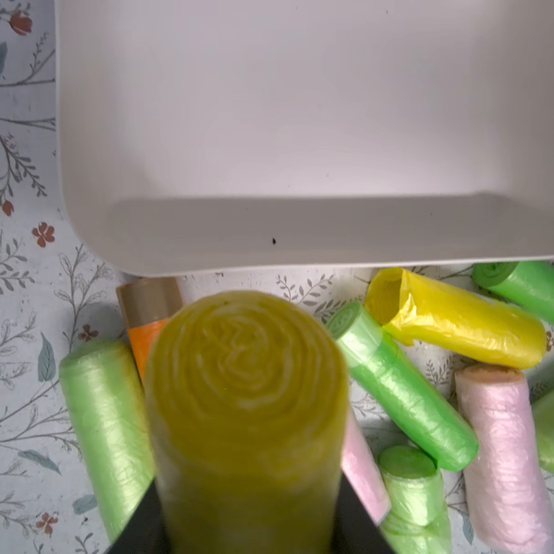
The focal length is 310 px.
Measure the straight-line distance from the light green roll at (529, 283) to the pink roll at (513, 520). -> Around 176 millimetres.
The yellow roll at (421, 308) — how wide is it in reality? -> Around 45 millimetres.
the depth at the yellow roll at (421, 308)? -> Around 230 millimetres.
